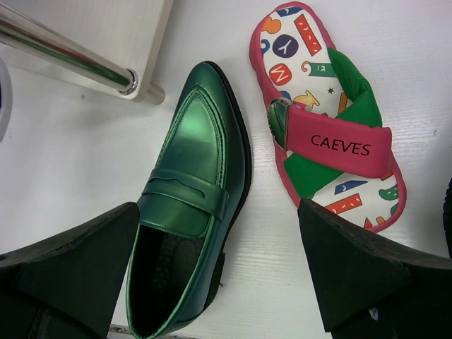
Operator: Suppose the flip-flop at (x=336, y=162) stays put and the glossy dark green loafer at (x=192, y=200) gets nudged toward it. Seen from the camera, does the glossy dark green loafer slide left or right?
Robot: right
Operator: Suppose a bug flipped the camera feed horizontally. Would the glossy dark green loafer then show up to the right or left of the flip-flop?
Robot: right
